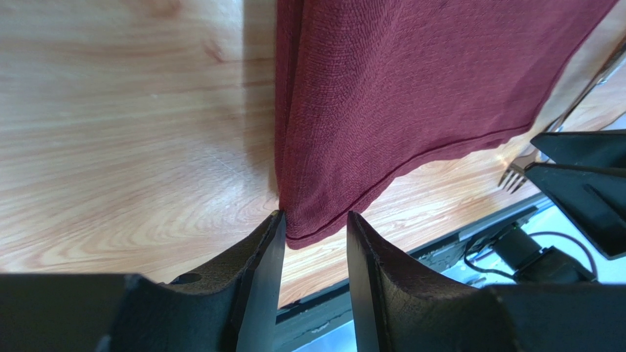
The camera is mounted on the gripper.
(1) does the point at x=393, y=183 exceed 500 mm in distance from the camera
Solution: No
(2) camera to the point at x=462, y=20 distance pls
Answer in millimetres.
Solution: 154
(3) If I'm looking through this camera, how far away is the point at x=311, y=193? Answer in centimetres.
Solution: 16.6
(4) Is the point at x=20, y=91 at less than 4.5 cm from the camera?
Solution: No
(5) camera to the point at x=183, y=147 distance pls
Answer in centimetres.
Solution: 12.9
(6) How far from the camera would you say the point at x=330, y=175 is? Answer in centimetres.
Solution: 17.0
